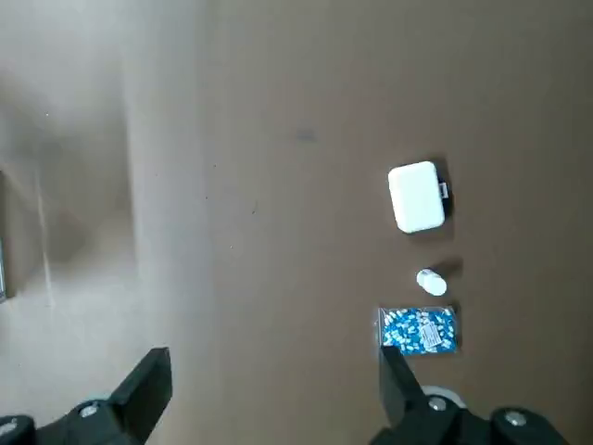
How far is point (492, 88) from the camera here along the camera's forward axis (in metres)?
0.594

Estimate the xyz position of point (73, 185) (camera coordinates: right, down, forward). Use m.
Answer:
(-0.389, -0.066, 0.618)

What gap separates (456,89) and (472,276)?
0.320 m

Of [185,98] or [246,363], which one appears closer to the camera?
[185,98]

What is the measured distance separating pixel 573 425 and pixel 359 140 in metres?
0.640

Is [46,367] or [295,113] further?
[46,367]

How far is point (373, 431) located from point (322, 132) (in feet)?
1.785

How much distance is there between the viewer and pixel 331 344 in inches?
25.08

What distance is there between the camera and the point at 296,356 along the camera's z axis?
0.640 m

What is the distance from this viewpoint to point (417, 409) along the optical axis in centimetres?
9.5

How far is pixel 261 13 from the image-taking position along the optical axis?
588 millimetres

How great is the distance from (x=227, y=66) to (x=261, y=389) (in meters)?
0.568

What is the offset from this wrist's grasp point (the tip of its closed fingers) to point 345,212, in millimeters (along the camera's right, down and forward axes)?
(90, -74, 460)

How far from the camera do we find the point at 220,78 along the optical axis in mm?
598

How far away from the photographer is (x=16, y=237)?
0.629 m

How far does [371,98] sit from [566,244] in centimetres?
42.1

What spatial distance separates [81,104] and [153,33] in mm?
171

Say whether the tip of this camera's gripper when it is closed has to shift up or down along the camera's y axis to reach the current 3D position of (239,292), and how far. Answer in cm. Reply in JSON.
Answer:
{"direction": "down", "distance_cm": 6.5}

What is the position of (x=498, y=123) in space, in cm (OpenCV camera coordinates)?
(33.7, -16.9, 59.9)

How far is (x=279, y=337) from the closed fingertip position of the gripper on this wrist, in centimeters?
50.4

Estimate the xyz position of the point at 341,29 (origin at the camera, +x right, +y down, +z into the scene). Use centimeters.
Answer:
(7.2, -32.2, 58.9)

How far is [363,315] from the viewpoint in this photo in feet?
2.072

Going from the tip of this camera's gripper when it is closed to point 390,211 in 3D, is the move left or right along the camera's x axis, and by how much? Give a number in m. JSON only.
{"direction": "right", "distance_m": 0.168}

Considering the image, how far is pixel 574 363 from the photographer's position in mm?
634
